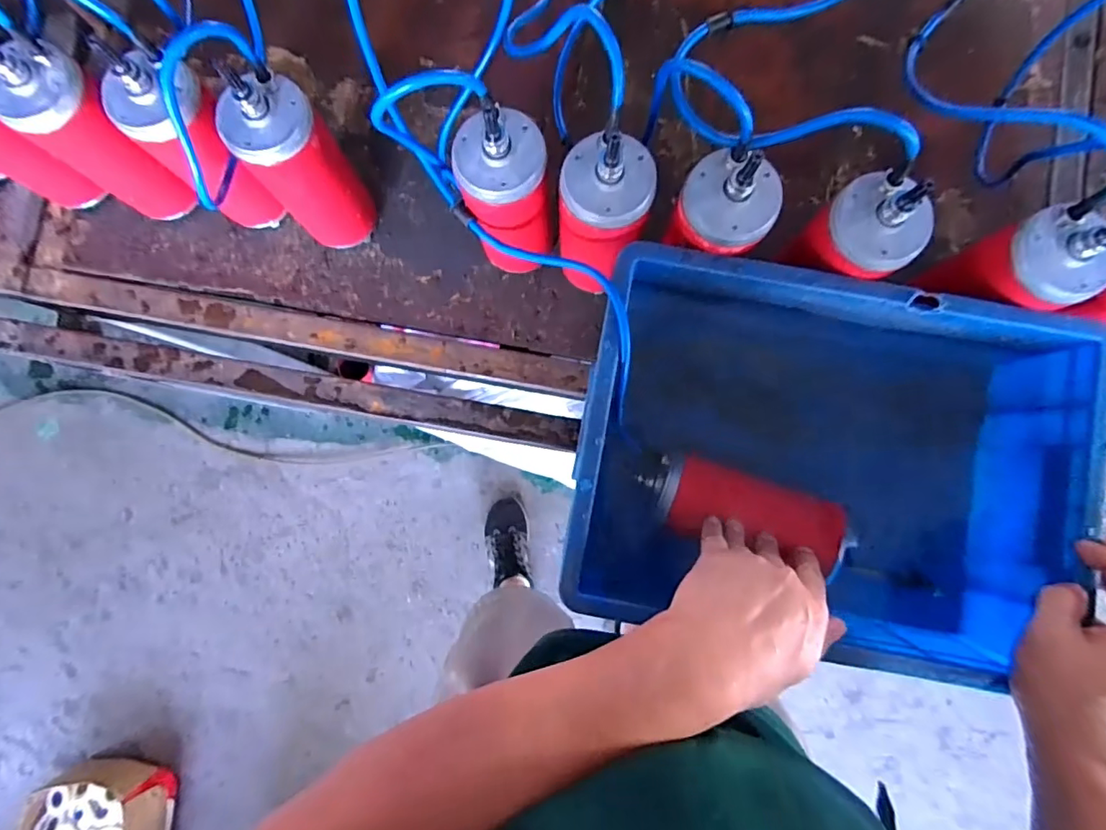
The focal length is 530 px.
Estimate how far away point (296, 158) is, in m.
0.46
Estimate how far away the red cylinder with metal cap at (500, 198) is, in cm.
49.0
